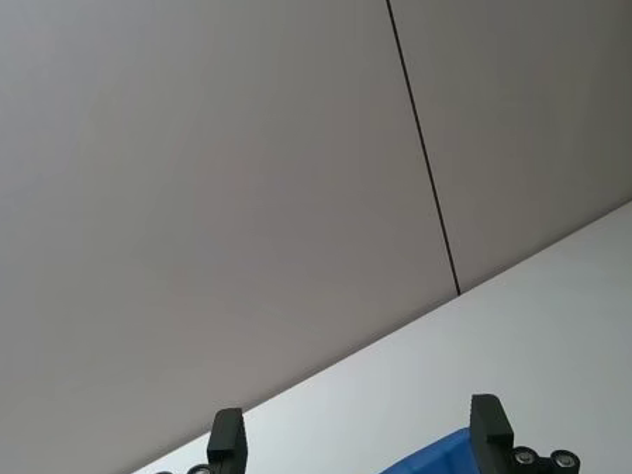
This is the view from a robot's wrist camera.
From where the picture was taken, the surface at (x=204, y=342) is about 522 millimeters away.
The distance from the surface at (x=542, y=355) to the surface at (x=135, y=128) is 411 millimeters.
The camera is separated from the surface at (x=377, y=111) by 569 millimeters.
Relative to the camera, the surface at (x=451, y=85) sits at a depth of 601 millimeters.
